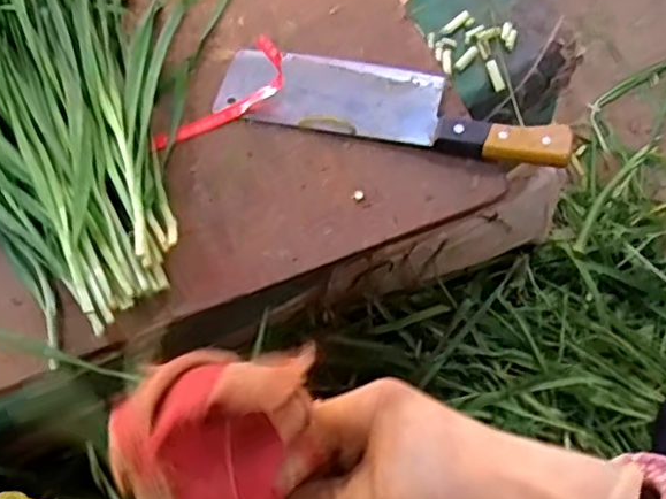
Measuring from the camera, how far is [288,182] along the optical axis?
1.621 ft

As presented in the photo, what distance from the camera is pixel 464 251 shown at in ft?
2.314

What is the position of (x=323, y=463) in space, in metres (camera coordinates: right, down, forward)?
(-0.004, 0.096, 0.310)

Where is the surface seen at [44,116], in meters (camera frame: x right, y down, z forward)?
(-0.207, -0.095, 0.505)

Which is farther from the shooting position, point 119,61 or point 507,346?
point 507,346

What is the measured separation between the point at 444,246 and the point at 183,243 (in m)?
0.294

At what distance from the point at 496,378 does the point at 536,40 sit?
0.314 meters

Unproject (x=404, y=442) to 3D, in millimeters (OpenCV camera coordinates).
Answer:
(31, 83, 297)

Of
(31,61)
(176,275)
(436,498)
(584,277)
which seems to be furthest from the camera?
(584,277)

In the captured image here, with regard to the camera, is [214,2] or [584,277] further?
[584,277]

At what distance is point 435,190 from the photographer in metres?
0.497

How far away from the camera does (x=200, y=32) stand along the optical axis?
576 millimetres

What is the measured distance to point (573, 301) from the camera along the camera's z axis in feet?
2.525

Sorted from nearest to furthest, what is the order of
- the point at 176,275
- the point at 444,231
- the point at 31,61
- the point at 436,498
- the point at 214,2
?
the point at 436,498, the point at 176,275, the point at 31,61, the point at 214,2, the point at 444,231

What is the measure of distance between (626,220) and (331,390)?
48.9 centimetres

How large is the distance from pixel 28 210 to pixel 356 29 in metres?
0.291

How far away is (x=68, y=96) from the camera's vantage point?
51.9cm

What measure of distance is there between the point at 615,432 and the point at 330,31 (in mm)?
494

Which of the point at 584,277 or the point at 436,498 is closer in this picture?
the point at 436,498

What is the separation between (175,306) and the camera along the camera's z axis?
1.542 feet

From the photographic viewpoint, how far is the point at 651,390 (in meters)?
0.742

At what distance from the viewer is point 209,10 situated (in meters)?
0.586

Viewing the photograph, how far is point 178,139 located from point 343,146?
0.125 metres
